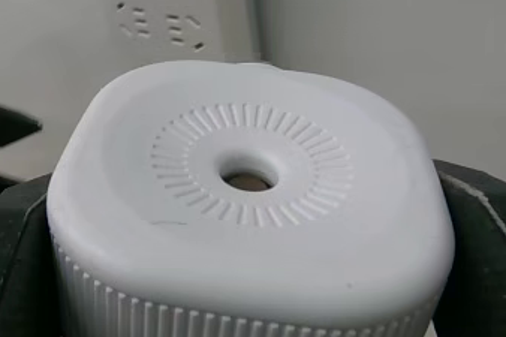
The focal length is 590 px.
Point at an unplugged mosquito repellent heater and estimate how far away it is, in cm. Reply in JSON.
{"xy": [250, 222], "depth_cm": 7.5}
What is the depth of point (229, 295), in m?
0.065
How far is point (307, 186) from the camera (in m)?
0.084
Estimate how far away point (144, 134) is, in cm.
9.1
